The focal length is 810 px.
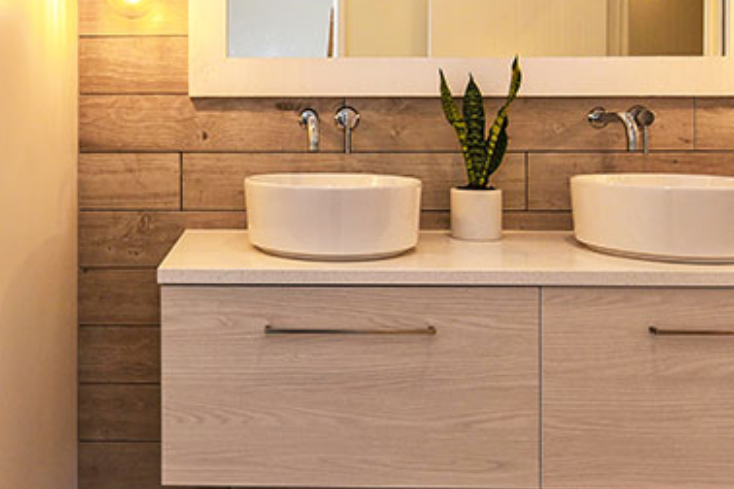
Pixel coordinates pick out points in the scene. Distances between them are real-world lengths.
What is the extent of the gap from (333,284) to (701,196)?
0.72 meters

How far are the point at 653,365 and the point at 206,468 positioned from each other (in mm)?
829

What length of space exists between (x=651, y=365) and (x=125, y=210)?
1.21m

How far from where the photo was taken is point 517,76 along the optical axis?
1.92 metres

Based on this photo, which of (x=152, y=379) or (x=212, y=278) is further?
(x=152, y=379)

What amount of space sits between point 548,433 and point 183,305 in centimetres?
70

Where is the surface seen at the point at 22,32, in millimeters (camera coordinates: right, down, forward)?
(-682, -419, 1486)

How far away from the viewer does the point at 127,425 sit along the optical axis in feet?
6.73

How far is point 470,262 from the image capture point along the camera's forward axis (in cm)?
162

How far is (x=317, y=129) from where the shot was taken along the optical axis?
195 centimetres

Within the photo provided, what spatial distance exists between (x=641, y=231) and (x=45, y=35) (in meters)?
1.29

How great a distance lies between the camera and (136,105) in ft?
6.39

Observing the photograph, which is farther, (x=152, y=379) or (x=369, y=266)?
(x=152, y=379)

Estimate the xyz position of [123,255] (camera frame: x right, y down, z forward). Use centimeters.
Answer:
(-62, 3, 199)

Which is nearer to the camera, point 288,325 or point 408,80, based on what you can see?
point 288,325

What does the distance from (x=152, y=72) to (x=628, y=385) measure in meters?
1.25

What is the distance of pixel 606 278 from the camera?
1577 millimetres

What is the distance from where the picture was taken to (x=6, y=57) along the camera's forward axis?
140 centimetres

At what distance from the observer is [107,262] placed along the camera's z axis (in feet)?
6.54

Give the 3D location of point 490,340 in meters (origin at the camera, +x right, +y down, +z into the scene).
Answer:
(0.21, 0.17, 1.56)

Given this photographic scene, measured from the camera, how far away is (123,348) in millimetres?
2024
